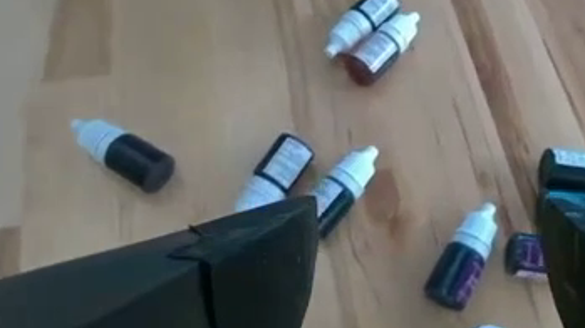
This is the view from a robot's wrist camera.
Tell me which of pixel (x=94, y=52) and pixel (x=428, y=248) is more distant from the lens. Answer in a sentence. The farther one is pixel (x=94, y=52).
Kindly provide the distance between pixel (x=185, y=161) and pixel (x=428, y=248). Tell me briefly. 0.119 m
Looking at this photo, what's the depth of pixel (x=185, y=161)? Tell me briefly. Close to 0.264 m.
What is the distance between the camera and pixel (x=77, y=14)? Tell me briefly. Roughly 0.299 m from the viewpoint.
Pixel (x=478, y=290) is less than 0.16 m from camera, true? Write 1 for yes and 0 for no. 0
